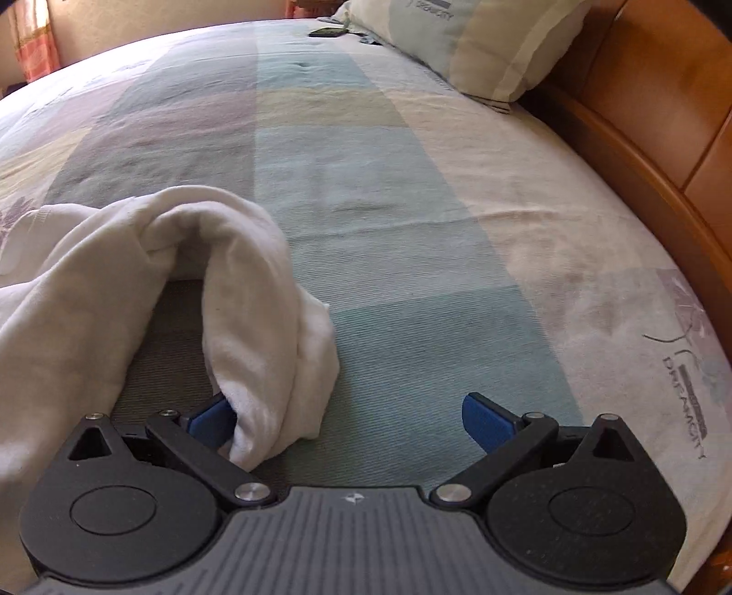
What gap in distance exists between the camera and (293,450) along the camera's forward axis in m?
0.151

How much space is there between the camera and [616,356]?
198mm

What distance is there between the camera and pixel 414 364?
184 millimetres

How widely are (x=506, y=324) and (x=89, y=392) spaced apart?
23.7 centimetres

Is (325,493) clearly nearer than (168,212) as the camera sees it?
Yes

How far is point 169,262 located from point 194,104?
1.109 feet

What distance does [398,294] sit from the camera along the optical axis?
0.209 metres

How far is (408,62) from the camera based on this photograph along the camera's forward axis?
540mm

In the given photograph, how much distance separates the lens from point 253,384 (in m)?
0.120

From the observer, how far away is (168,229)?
0.132m

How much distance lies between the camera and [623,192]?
36.8cm

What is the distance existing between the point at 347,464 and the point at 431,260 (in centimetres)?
14.5

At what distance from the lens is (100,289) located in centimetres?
12.0

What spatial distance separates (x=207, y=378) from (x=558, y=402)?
20.2 centimetres

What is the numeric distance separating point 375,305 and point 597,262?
0.734ft

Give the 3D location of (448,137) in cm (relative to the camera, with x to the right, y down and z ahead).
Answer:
(10.8, -20.7, 34.9)

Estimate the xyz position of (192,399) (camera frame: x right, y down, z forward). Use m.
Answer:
(-0.083, 0.043, 0.157)

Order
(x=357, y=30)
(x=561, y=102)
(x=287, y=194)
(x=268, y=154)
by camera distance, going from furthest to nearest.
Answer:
(x=357, y=30), (x=561, y=102), (x=268, y=154), (x=287, y=194)

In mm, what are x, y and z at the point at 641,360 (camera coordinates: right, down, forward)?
(227, 36, 198)

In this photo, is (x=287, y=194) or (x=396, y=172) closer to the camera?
(x=287, y=194)

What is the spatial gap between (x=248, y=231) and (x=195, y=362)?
8.3 cm

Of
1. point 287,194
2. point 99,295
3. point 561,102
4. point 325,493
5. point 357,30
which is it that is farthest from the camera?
point 357,30

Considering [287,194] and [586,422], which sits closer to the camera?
[586,422]
